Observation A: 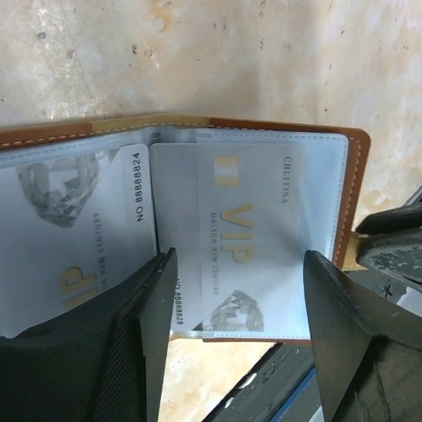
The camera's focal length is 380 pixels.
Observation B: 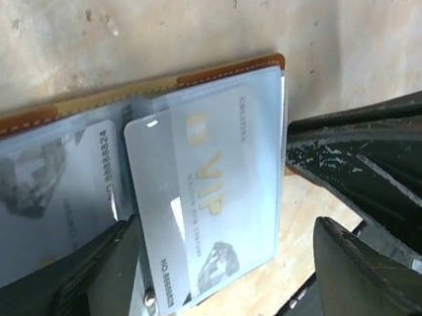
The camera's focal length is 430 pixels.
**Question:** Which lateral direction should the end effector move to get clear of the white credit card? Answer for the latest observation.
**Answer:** Right

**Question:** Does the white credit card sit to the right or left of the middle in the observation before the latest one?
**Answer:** Left

